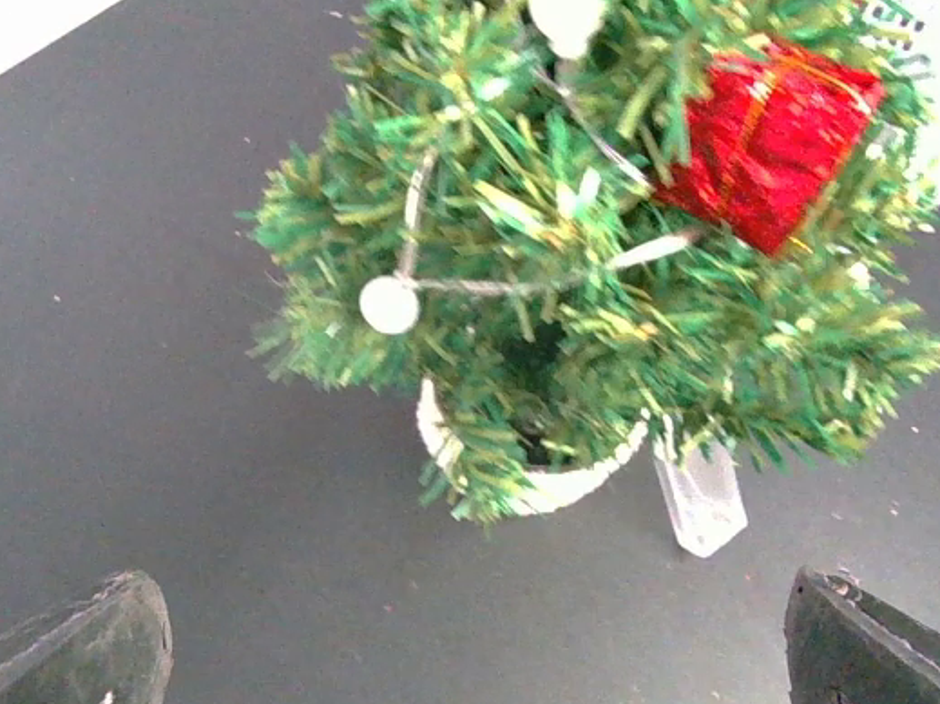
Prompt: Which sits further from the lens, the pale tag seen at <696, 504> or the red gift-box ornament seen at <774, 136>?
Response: Of the red gift-box ornament seen at <774, 136> and the pale tag seen at <696, 504>, the one with the larger depth is the pale tag.

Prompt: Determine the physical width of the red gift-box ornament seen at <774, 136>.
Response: In reality, the red gift-box ornament seen at <774, 136> is 3.3 centimetres wide.

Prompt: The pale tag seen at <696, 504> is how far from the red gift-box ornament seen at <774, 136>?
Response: The distance from the red gift-box ornament seen at <774, 136> to the pale tag seen at <696, 504> is 25.3 centimetres.

